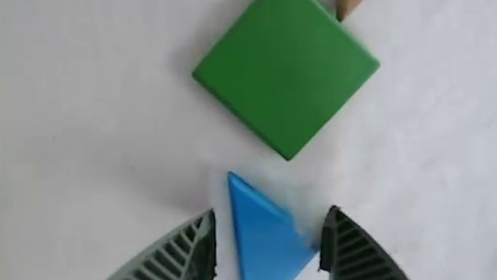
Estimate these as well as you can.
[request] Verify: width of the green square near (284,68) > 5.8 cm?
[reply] no
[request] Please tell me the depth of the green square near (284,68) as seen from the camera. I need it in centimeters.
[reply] Estimated at 11 cm.
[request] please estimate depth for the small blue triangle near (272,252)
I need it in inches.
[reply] 5 in from the camera.
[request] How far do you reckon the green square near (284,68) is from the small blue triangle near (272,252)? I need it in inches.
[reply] 2 in or so.
